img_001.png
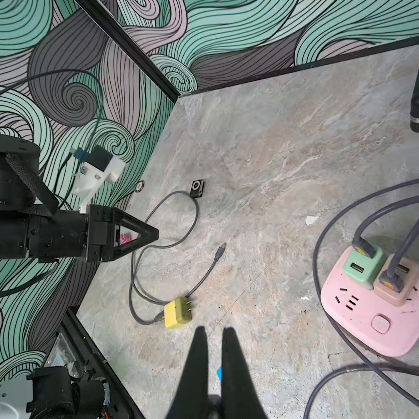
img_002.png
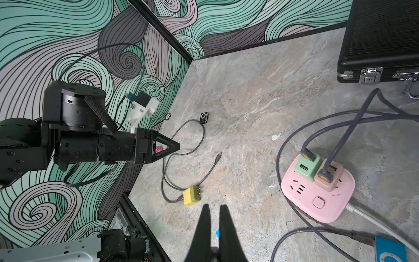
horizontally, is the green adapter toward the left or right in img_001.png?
Right
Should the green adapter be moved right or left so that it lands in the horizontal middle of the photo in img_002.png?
Left
